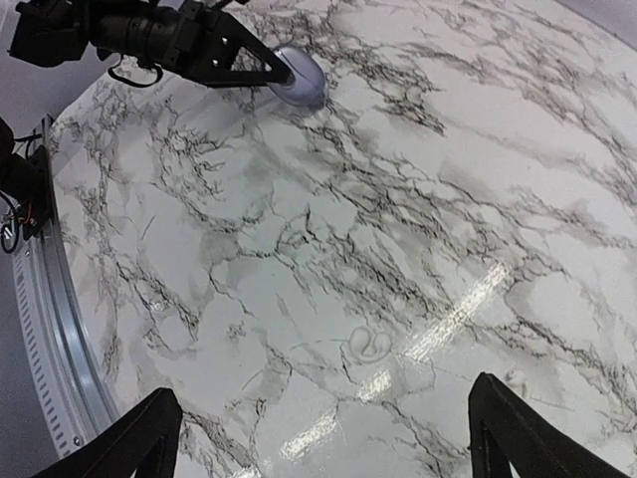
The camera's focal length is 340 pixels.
For the log: distance between pixel <176, 421> and pixel <218, 129>, in m? 0.310 m
For the log: distance between pixel <501, 54> and pixel <342, 122>, in m? 0.196 m
For the log: distance between pixel <244, 147> and pixel <605, 299>, in m? 0.342 m
